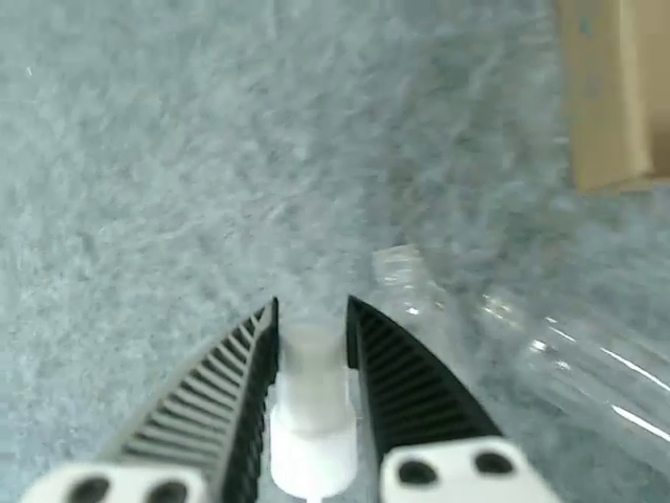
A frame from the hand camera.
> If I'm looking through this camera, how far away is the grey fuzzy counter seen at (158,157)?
It's about 19.5 cm away.
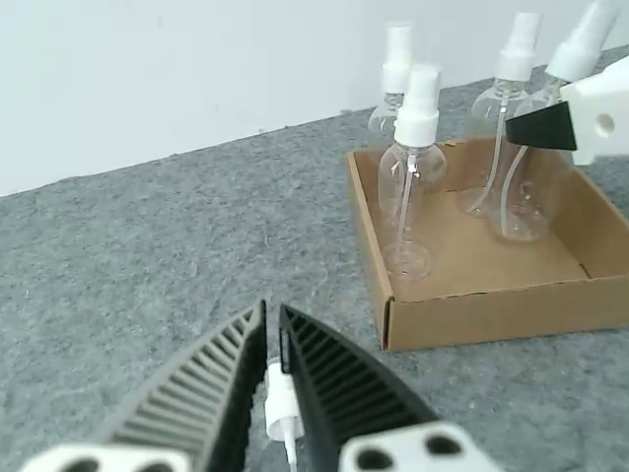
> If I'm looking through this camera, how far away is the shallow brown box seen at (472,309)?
It's about 25.0 cm away.
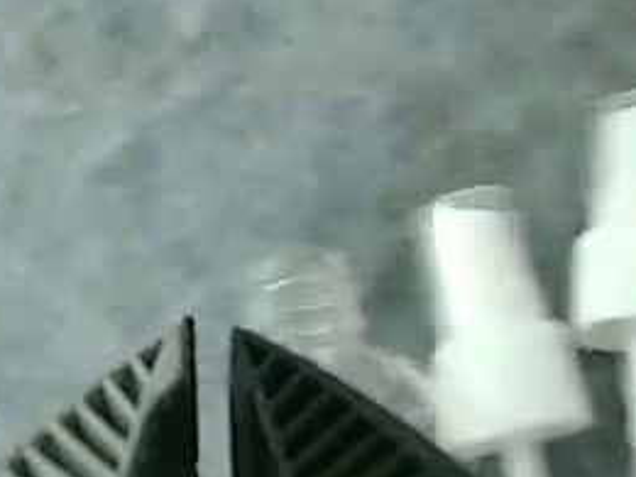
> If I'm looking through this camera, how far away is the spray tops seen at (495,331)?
It's about 16.5 cm away.
